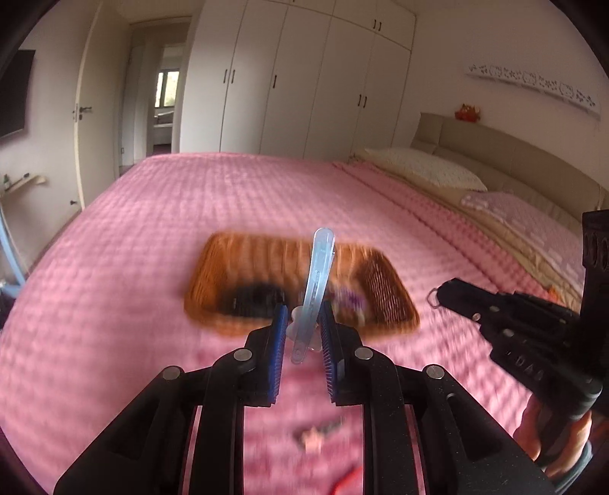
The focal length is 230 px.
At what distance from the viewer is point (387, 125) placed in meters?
2.12

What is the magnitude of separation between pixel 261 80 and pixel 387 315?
2014 mm

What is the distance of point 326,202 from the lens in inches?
29.46

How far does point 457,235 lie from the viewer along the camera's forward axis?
72.4 cm

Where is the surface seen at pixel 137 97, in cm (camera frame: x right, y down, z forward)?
(-253.1, -235.0, 227.5)

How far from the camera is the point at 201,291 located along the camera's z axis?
0.856 ft

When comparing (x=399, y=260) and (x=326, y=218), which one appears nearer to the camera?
(x=399, y=260)

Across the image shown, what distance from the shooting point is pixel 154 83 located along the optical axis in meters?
2.31

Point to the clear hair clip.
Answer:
[318,281]

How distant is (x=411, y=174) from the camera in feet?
3.67

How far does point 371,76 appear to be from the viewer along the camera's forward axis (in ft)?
5.76

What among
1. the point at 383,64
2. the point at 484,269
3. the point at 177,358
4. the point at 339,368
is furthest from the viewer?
the point at 383,64

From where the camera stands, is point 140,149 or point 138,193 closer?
point 138,193

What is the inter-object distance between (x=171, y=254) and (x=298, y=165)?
93.3cm

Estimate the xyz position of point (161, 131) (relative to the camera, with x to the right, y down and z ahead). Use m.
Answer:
(-2.597, -2.194, 3.253)

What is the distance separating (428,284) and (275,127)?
6.168 feet

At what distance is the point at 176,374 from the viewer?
0.06 m

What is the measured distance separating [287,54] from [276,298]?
2104 millimetres
